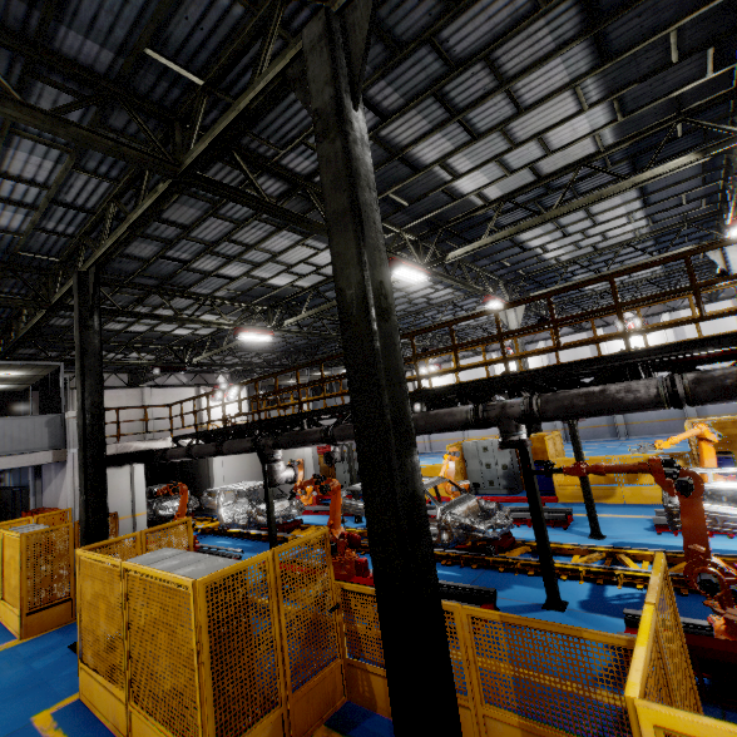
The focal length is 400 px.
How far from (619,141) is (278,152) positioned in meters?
7.70

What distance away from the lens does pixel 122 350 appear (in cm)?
1941

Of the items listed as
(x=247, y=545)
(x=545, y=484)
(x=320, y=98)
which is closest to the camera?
(x=320, y=98)

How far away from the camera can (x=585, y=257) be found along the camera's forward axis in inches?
646

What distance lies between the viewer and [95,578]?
20.4 feet

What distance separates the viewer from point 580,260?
17164 millimetres

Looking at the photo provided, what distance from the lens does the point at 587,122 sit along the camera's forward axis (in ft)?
27.4

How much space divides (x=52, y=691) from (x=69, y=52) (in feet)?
32.5

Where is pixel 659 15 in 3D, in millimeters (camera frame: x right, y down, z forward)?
(4506, -5466, 6112)

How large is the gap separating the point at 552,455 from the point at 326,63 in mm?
14207

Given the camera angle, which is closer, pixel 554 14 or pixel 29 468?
pixel 554 14

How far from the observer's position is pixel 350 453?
1543cm

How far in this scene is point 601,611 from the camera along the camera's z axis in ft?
22.7

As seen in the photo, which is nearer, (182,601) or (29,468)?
(182,601)

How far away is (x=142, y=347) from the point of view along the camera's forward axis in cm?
2089

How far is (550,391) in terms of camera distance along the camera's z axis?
23.9 ft

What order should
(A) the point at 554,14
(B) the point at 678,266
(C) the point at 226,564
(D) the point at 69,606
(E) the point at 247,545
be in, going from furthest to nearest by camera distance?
1. (B) the point at 678,266
2. (E) the point at 247,545
3. (D) the point at 69,606
4. (A) the point at 554,14
5. (C) the point at 226,564

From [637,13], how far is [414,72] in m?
3.42

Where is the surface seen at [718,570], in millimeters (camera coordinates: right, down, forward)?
(4401, 2538, 5156)

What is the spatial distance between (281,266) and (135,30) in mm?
8249

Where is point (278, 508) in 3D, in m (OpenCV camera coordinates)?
(-3.45, 5.34, 15.49)

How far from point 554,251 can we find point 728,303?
17.8 m
